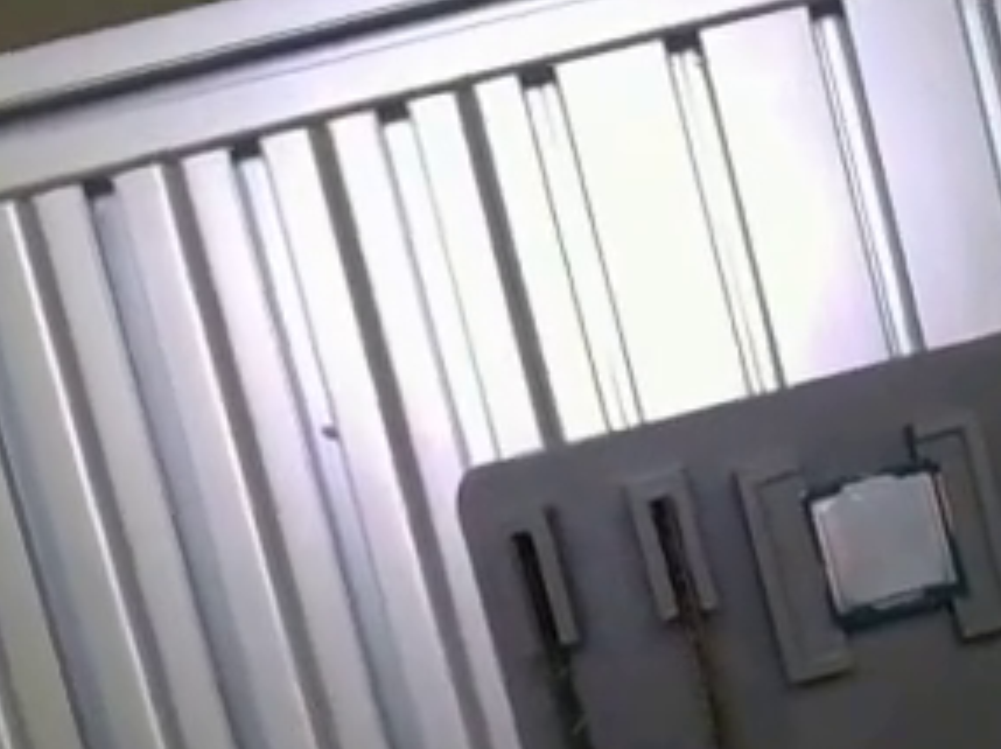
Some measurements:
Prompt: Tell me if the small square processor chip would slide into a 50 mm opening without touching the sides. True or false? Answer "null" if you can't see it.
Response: True

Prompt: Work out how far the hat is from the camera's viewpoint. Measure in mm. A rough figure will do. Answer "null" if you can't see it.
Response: null

